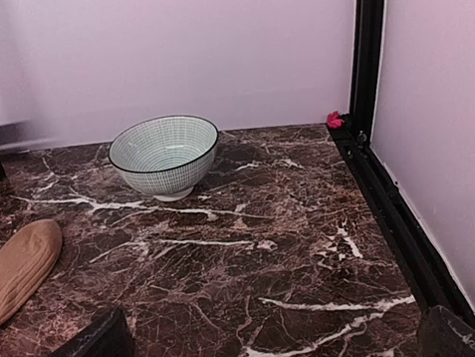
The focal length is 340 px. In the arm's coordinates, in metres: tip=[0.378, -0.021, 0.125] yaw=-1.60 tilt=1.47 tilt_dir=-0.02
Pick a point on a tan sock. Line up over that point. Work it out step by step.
Tan sock: at (17, 270)
Going straight down, the gripper lands: below the image
Error right in the image ≈ -0.239 m
Error up in the image ≈ 0.098 m
Image right, in the arm's axes = (cos(yaw), sin(yaw)) = (cos(-1.60), sin(-1.60)) = (-0.029, -1.000)
Image up, in the arm's axes = (-sin(yaw), cos(yaw)) = (1.000, -0.029)
Move = error right × image right + error up × image up = -0.239 × (-0.029, -1.000) + 0.098 × (1.000, -0.029) = (0.105, 0.236) m
Target = tip + move = (0.378, -0.021) + (0.105, 0.236) = (0.483, 0.215) m
Length of the move = √(0.105² + 0.236²) = 0.258 m
Lined up before moving (within 0.02 m)? 0.258 ≥ 0.02, so no
